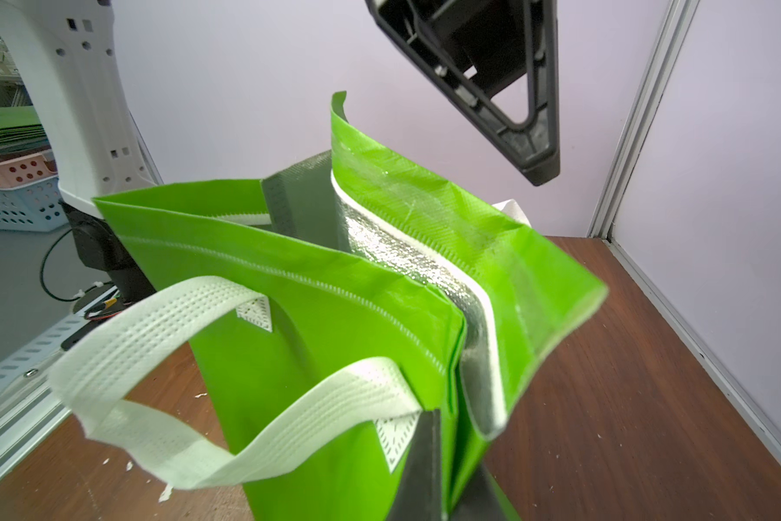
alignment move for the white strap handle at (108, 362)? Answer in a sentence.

Shift it 9.6 cm left and 2.3 cm up.

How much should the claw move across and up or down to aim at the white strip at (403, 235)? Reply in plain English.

0.9 cm left and 4.8 cm up to line up with the white strip at (403, 235).

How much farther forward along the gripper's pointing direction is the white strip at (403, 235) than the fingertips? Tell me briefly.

Still 3.7 cm.

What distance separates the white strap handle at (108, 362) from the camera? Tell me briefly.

Depth: 8.7 cm.

